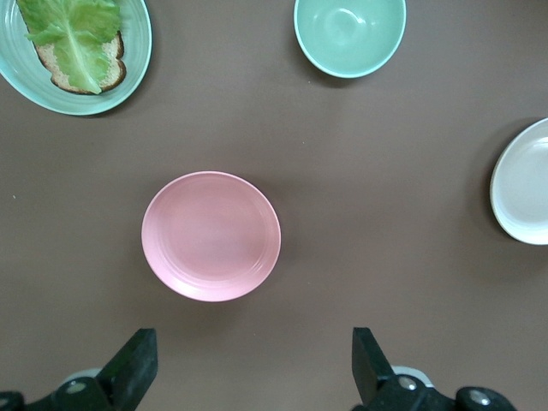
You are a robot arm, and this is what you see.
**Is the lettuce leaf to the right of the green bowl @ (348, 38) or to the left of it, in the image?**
Left

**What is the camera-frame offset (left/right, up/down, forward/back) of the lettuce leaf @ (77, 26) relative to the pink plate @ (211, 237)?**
Left by 140 mm, up by 261 mm and back by 109 mm

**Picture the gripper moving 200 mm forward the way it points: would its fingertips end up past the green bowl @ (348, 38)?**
No

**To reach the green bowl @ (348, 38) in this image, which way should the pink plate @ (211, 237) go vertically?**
Up

